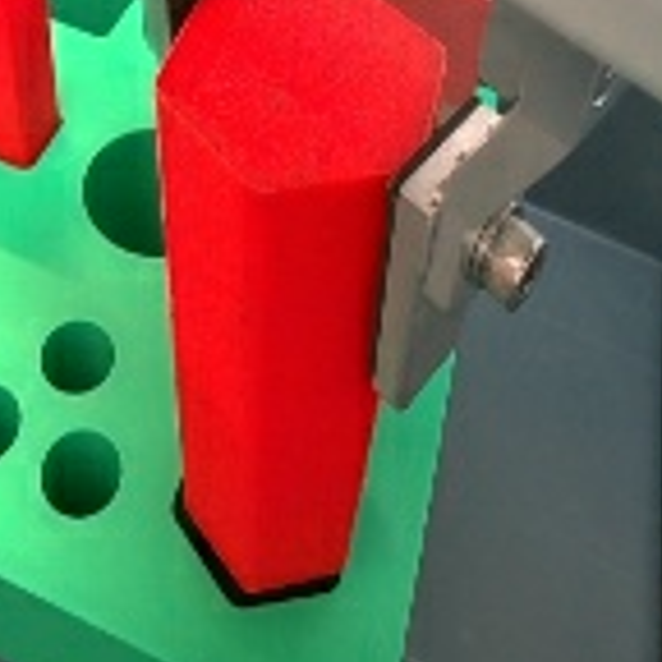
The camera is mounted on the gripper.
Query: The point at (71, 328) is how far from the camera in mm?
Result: In this image, the depth of the point at (71, 328) is roughly 220 mm.
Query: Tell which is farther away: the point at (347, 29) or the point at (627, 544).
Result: Of the point at (347, 29) and the point at (627, 544), the camera is farther from the point at (627, 544).
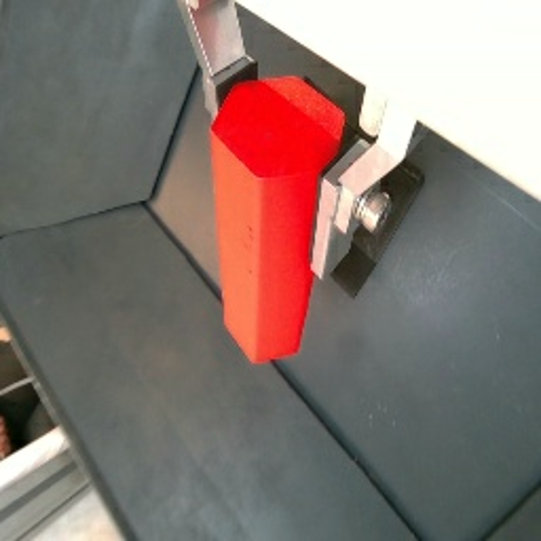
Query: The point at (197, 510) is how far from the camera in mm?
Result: In this image, the depth of the point at (197, 510) is roughly 345 mm.
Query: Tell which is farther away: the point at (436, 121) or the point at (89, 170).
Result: Of the point at (436, 121) and the point at (89, 170), the camera is farther from the point at (89, 170).
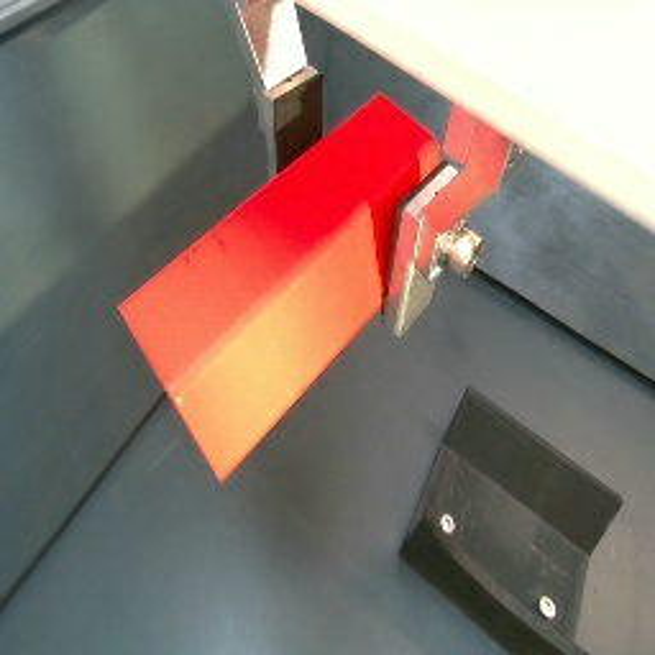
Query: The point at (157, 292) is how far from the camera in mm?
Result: In this image, the depth of the point at (157, 292) is roughly 117 mm.
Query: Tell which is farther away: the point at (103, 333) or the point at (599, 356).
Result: Of the point at (103, 333) and the point at (599, 356), the camera is farther from the point at (599, 356).
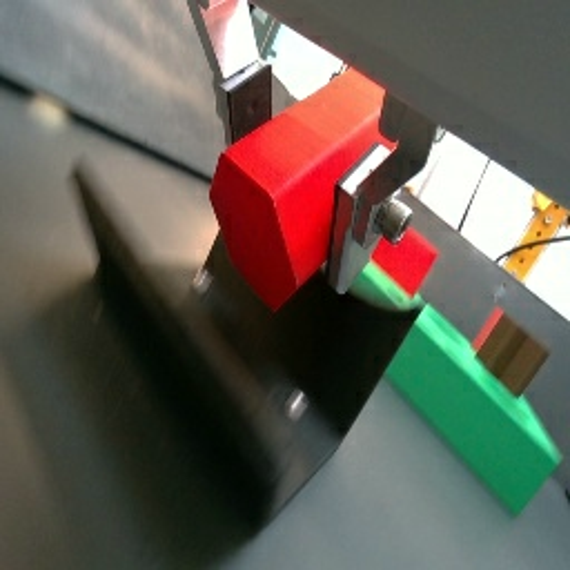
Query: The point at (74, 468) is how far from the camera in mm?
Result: In this image, the depth of the point at (74, 468) is roughly 96 mm.
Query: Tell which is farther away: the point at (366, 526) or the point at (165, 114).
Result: Of the point at (366, 526) and the point at (165, 114), the camera is farther from the point at (165, 114).
